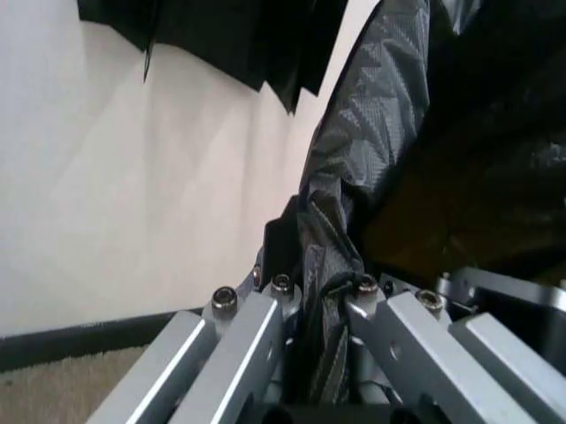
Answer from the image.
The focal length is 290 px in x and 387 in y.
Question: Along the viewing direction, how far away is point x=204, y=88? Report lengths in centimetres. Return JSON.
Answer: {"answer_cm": 37.9}

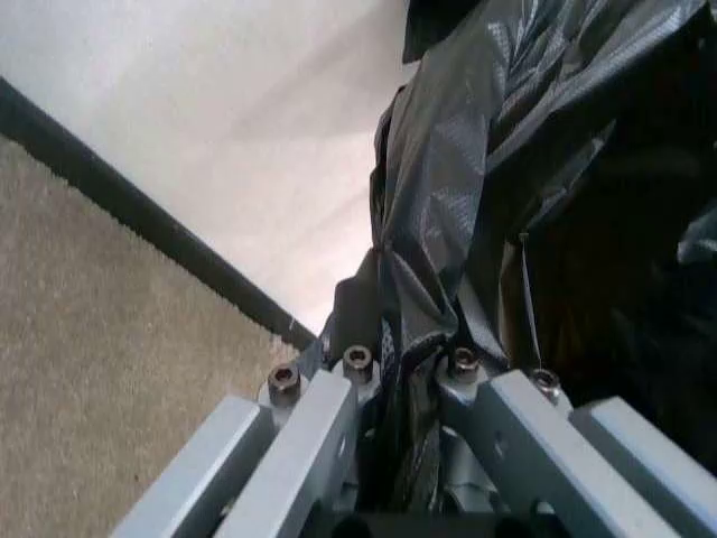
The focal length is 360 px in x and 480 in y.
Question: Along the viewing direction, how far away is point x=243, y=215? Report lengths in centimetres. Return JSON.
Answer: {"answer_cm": 46.4}

